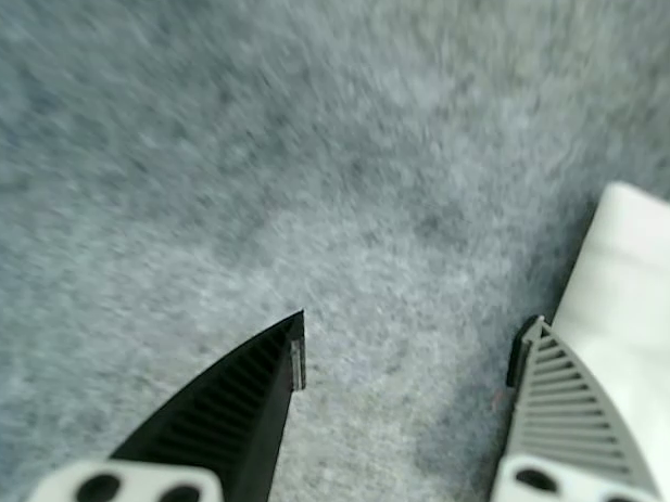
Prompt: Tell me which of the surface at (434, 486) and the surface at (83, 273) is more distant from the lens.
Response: The surface at (434, 486)

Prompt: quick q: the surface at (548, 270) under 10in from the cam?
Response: Yes

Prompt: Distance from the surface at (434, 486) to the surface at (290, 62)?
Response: About 5.5in

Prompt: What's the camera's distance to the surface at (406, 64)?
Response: About 5.0in

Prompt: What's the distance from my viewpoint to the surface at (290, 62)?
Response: About 4.9in

